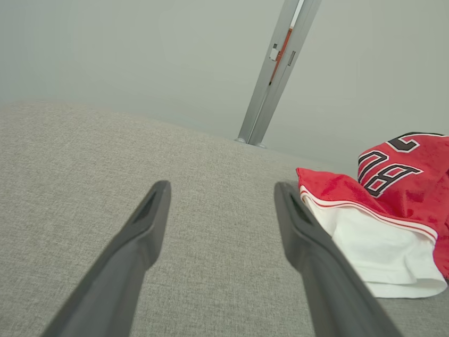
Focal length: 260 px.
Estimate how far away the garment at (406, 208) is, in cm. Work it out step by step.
Real span ≈ 19.0 cm
Edges: (385, 142), (434, 294)
Span in pixels = √((434 − 385)² + (294 − 142)²) = 160 px
Distance from the camera = focal length × real span ÷ span in pixels = 260 × 19.0 ÷ 160 = 30.9 cm
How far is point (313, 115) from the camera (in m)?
0.722
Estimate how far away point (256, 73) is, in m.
0.669
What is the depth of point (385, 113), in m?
0.711
